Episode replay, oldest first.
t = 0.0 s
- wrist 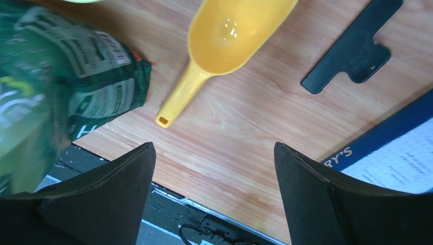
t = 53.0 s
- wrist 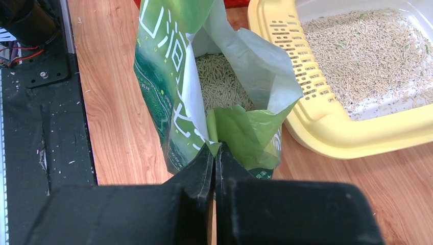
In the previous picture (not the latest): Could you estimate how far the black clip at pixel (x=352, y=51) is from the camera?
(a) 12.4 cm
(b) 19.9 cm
b

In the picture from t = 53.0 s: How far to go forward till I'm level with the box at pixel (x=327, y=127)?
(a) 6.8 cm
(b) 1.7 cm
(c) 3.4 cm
a

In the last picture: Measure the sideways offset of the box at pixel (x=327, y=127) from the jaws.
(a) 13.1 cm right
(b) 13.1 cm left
a

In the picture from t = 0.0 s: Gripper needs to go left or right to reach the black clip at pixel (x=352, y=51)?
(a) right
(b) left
a

